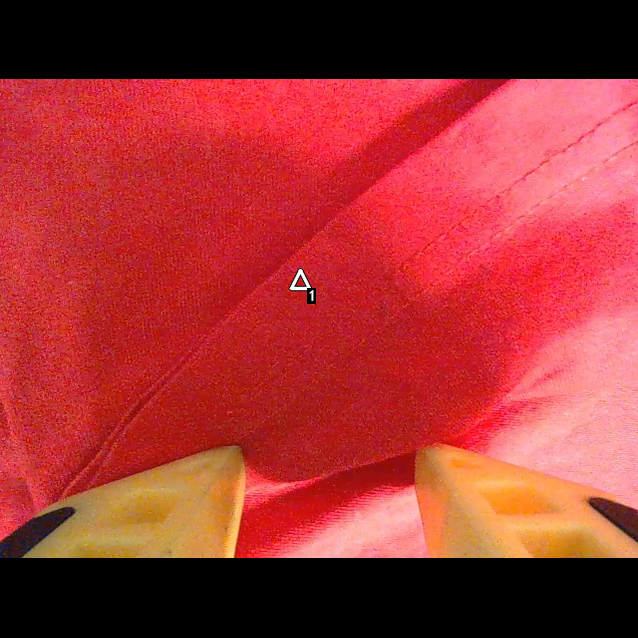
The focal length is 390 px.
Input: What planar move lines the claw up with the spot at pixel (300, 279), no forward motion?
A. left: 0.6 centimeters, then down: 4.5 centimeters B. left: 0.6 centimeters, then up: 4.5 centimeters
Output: B
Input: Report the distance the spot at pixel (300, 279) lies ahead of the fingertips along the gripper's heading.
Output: 0.5 centimeters
